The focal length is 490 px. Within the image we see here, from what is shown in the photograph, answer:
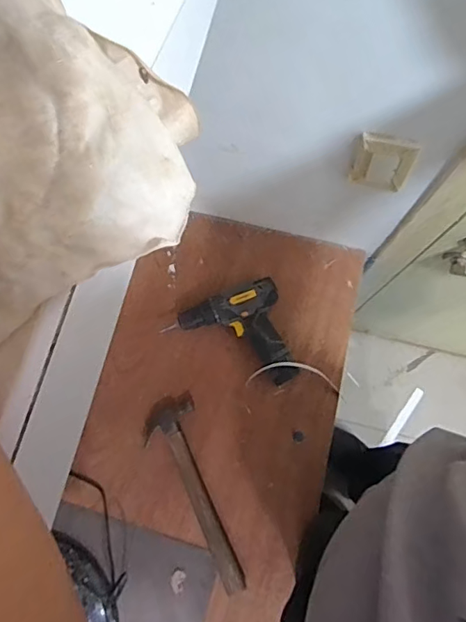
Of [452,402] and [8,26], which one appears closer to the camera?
[8,26]

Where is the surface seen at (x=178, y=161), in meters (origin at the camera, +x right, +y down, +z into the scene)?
(-0.023, -0.064, 0.204)

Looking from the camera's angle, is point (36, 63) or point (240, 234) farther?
point (240, 234)

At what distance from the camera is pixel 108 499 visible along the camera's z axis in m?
0.917

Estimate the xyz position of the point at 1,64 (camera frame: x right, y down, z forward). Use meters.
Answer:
(-0.093, -0.099, 0.188)

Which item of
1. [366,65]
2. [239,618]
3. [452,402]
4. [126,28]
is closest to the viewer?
[126,28]

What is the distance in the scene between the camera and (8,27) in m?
0.188

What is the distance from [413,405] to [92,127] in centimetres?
180.6

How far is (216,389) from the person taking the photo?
92.7cm

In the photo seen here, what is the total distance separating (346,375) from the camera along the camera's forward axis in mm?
1792

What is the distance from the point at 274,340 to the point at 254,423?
0.500 ft

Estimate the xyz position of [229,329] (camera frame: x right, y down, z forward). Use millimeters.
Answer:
(-6, 31, 924)

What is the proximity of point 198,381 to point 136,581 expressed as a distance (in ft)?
1.126

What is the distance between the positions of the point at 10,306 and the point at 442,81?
46.2 centimetres

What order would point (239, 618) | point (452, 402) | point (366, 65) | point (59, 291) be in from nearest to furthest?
point (59, 291)
point (366, 65)
point (239, 618)
point (452, 402)

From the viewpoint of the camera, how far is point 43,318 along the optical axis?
0.599 feet

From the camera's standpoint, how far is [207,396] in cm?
92.7

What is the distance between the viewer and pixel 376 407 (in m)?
1.784

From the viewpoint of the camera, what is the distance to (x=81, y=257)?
0.608 feet

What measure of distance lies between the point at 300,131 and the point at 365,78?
0.422 ft

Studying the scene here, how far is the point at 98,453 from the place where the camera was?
3.031 ft

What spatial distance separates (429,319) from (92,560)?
4.305ft

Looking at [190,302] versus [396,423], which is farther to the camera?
[396,423]
